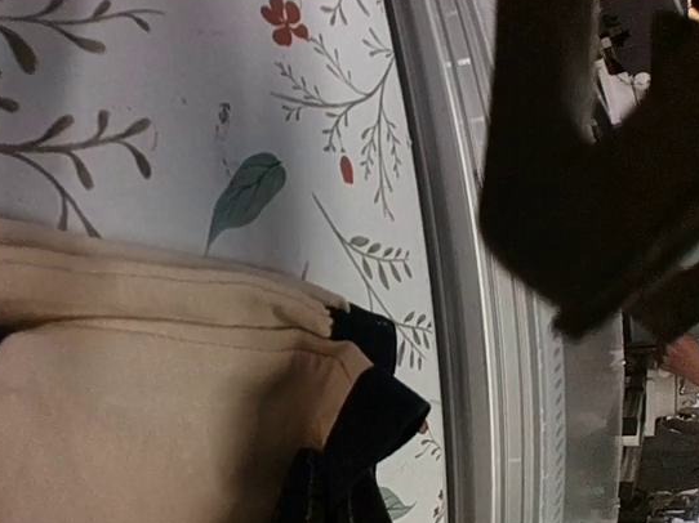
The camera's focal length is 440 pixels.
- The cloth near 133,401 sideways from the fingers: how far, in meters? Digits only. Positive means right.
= -0.033
